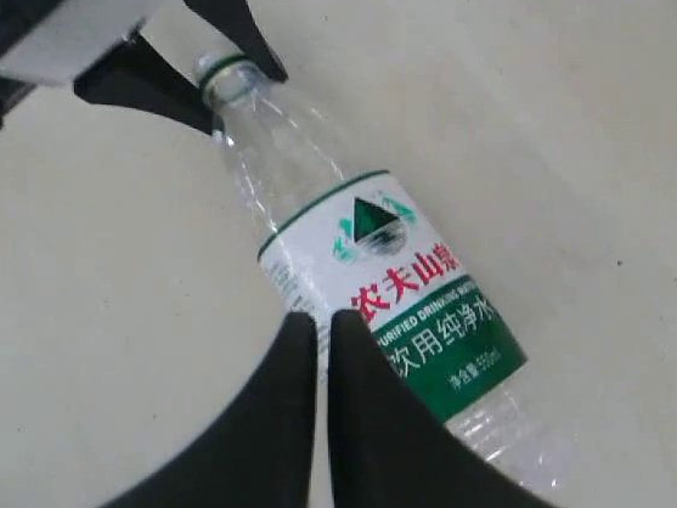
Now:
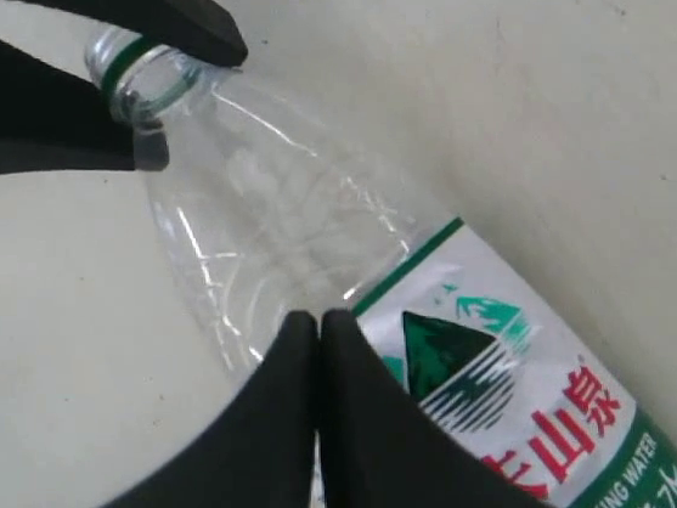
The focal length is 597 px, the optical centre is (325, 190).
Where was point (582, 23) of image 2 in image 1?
[480, 74]
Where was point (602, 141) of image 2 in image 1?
[488, 135]
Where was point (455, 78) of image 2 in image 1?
[412, 97]
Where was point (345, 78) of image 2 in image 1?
[348, 93]
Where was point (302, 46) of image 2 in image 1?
[324, 74]
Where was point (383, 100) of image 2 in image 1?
[370, 107]
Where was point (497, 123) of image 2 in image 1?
[433, 123]
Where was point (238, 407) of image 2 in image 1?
on the gripper
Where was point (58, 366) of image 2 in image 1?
[111, 279]
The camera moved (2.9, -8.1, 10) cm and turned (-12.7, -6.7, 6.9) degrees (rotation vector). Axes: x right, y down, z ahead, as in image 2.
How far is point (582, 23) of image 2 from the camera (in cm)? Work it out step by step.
Same point in image 1: (480, 74)
Lens distortion: small
Corrected for the turn = (480, 74) rotated by (12.7, 6.7, -6.9) degrees = (547, -105)
Parallax in y = -105 - 23 = -128 px
Pixels from centre = -105 - 190 = -295 px
Depth = (focal length * move down - pixels from centre * move ahead) / parallax = (597 * (-8.1) - (-295) * 10) / (-128) = (-4835.7 - (-2950)) / (-128) = -1885.7 / (-128) = 14.7 cm
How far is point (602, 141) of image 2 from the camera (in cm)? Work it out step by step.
Same point in image 1: (488, 135)
Lens distortion: small
Corrected for the turn = (488, 135) rotated by (12.7, 6.7, -6.9) degrees = (560, -35)
Parallax in y = -35 - 141 = -176 px
Pixels from centre = -35 - 190 = -225 px
Depth = (focal length * move down - pixels from centre * move ahead) / parallax = (597 * (-8.1) - (-225) * 10) / (-176) = (-4835.7 - (-2250)) / (-176) = -2585.7 / (-176) = 14.7 cm
